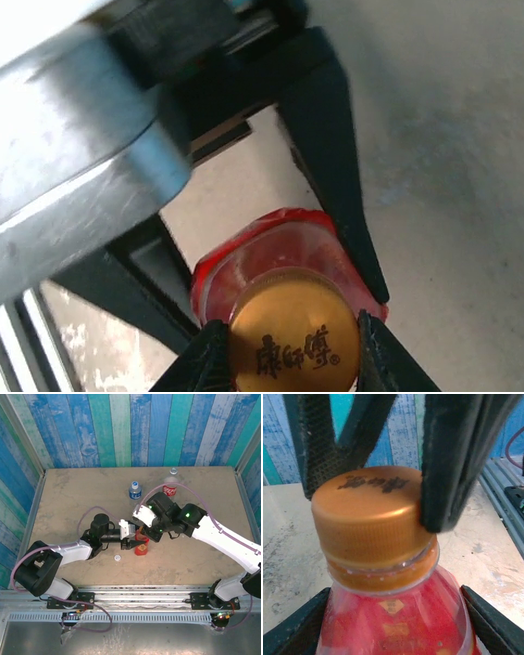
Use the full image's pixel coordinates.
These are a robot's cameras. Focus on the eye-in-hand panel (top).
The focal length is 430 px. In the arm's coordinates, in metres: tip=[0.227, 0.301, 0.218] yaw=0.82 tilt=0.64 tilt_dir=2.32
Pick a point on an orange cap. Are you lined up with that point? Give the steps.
Orange cap: at (295, 345)
Where the gripper would land if lowered straight down: (293, 340)
Gap right in the picture ≈ 0.000 m
Gap up in the picture ≈ 0.000 m
Picture right, in the arm's axes = (cos(yaw), sin(yaw)) = (cos(0.82), sin(0.82)) = (0.682, 0.731)
Picture up, in the arm's axes = (-sin(yaw), cos(yaw)) = (-0.731, 0.682)
Move = gap right · picture right + gap up · picture up = 0.000 · (0.682, 0.731) + 0.000 · (-0.731, 0.682) = (0.000, 0.000) m
Goal = tip + move = (0.227, 0.301) + (0.000, 0.000) = (0.227, 0.301) m
Distance to move = √(0.000² + 0.000²) = 0.000 m
Lined up (within 0.02 m)? 0.000 < 0.02, so yes
